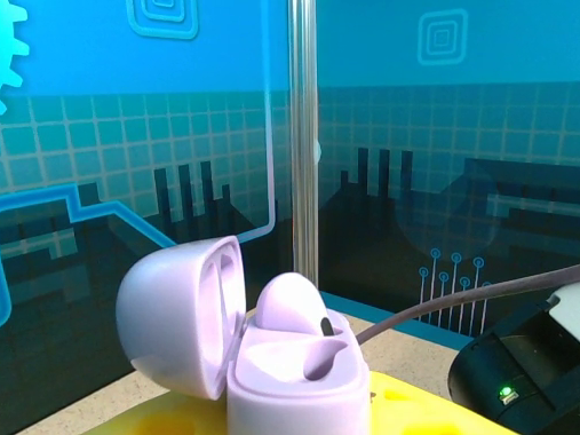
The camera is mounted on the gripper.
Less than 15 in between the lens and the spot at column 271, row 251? No.
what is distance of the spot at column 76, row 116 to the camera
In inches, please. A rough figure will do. Approximately 22 in.
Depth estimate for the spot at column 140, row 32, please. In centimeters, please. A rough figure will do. Somewhere near 61 cm.
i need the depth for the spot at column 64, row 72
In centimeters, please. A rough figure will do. About 54 cm.
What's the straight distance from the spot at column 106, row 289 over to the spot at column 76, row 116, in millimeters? roughly 234 mm
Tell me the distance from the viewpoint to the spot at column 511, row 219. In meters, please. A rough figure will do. Maybe 0.67 m.
